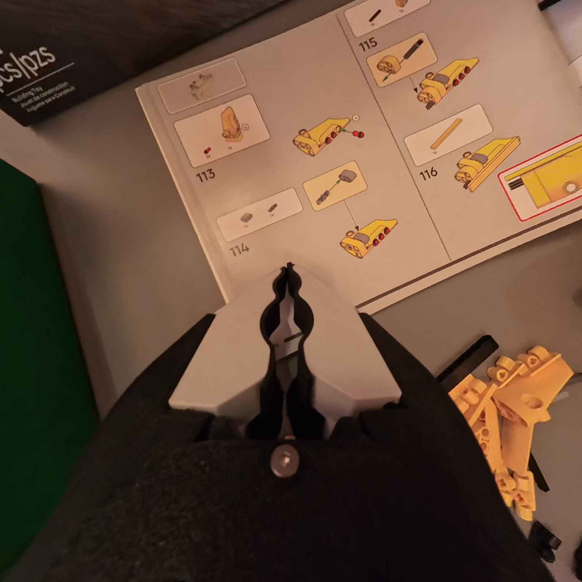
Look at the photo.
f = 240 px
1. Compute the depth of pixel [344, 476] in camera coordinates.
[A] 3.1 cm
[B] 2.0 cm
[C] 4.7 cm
[C]
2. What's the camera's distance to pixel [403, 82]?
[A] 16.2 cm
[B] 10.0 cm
[A]
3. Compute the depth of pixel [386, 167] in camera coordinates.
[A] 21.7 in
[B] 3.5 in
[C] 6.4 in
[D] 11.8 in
[C]
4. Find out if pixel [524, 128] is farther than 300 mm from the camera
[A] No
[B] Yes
[A]
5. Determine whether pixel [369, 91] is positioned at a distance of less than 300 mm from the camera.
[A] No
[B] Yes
[B]
